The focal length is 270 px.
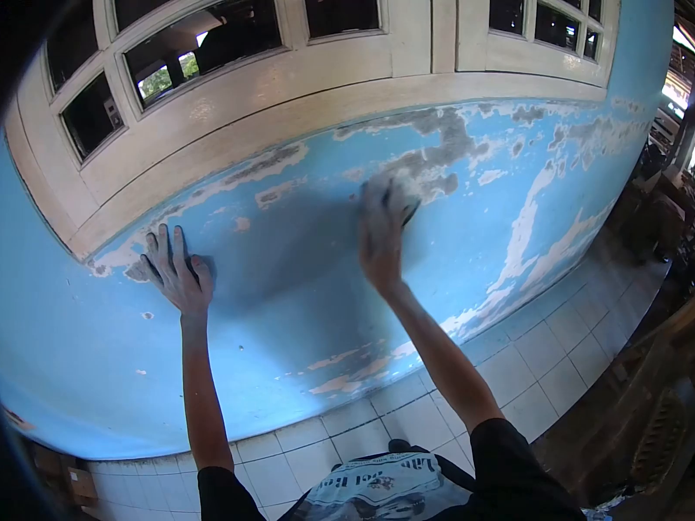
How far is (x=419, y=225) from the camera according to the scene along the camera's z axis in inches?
18.82

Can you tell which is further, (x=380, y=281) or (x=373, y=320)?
(x=373, y=320)

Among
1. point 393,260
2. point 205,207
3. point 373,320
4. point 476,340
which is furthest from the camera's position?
point 476,340

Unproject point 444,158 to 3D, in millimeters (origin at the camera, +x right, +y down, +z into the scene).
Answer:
(151, -165, 383)

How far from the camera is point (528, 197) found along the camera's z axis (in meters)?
0.560

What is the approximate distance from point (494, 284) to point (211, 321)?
2.991 feet

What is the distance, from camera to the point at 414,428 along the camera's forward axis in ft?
3.918

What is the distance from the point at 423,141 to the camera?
34.7 cm

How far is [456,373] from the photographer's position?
0.342m

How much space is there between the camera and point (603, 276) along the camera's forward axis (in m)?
1.542

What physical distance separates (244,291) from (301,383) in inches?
22.64

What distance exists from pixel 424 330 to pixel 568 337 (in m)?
1.636

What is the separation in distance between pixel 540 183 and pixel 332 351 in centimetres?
75.3

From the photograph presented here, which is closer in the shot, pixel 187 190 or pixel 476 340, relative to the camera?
pixel 187 190

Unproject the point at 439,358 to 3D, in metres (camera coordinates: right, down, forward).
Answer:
(0.133, 0.146, 0.361)

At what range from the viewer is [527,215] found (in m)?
0.609

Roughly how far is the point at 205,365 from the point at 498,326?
165.3 centimetres

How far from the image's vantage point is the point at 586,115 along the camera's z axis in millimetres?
384

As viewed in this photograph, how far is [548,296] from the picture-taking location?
1.476 meters

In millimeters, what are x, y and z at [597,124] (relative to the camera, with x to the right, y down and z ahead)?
(673, -397, 420)

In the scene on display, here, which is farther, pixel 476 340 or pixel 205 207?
pixel 476 340

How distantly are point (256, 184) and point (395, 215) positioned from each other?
0.202 metres

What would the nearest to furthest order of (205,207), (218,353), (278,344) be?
(205,207) < (218,353) < (278,344)
